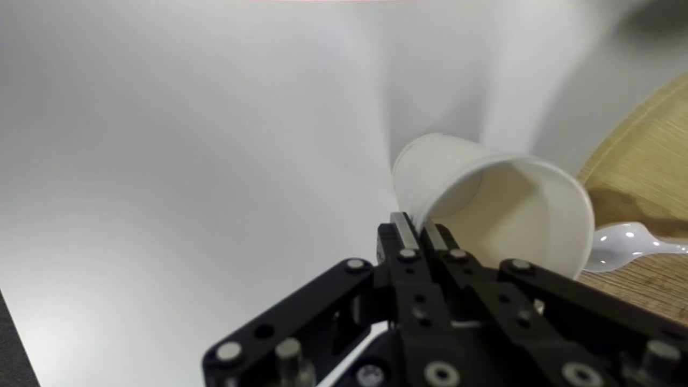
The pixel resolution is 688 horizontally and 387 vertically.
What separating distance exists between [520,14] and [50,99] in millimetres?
296

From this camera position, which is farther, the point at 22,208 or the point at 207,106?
the point at 22,208

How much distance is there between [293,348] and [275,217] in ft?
0.642

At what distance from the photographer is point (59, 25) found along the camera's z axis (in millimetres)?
241

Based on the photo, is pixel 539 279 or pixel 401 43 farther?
pixel 401 43

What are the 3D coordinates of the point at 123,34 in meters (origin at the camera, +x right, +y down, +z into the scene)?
(-0.135, -0.098, 0.240)

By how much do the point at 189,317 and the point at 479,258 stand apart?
229 millimetres

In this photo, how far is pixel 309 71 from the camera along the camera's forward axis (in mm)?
241

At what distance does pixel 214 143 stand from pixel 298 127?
0.058m

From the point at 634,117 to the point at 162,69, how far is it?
0.290m

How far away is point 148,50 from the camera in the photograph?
0.243 m

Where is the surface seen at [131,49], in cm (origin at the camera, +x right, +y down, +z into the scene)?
(-13.1, -9.0, 24.3)

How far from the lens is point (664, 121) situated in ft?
0.767

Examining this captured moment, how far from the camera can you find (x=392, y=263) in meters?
0.127

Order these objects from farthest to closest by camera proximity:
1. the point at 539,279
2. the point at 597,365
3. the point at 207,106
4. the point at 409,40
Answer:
the point at 207,106, the point at 409,40, the point at 539,279, the point at 597,365

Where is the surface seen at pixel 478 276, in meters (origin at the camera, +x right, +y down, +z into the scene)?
(0.041, 0.025, 0.120)

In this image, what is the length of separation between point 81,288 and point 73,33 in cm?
19.0

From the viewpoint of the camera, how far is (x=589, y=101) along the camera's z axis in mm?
238

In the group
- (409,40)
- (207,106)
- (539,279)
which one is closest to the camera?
(539,279)

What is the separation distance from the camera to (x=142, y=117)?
0.258 meters

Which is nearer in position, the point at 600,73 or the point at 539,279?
the point at 539,279

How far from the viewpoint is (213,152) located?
0.864ft

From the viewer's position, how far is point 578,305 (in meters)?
0.108
